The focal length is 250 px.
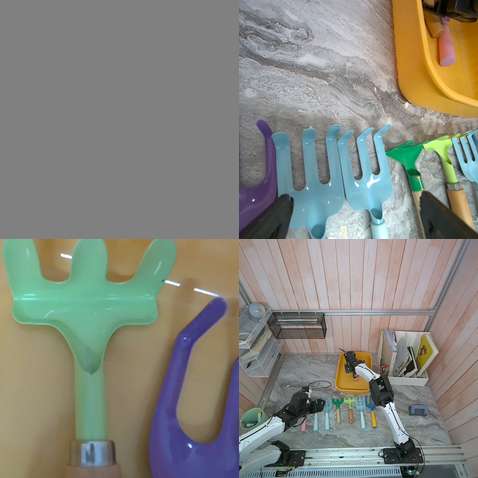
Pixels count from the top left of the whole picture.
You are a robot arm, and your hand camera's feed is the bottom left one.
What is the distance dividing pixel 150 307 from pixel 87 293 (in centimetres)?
3.1

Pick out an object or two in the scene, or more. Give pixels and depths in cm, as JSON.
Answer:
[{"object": "pale-green hand rake", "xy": [84, 300], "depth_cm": 11.4}]

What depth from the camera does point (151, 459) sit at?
10.8 cm

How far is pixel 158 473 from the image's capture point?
0.108 metres

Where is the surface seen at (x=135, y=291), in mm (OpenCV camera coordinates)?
(6, -29, 119)

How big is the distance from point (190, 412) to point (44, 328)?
3.15 inches

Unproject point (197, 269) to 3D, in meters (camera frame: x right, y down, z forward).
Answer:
(0.036, -0.040, 0.129)

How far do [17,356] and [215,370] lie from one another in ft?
0.321

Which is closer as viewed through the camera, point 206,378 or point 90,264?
point 90,264

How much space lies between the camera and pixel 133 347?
12.7 centimetres

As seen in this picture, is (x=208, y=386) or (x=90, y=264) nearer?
(x=90, y=264)

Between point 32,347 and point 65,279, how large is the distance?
0.036 m

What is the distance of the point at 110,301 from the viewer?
0.385ft

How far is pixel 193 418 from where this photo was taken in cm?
12.6

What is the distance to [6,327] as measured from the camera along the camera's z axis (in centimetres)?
11.5

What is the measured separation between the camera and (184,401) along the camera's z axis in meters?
0.127

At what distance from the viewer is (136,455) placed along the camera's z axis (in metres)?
0.116
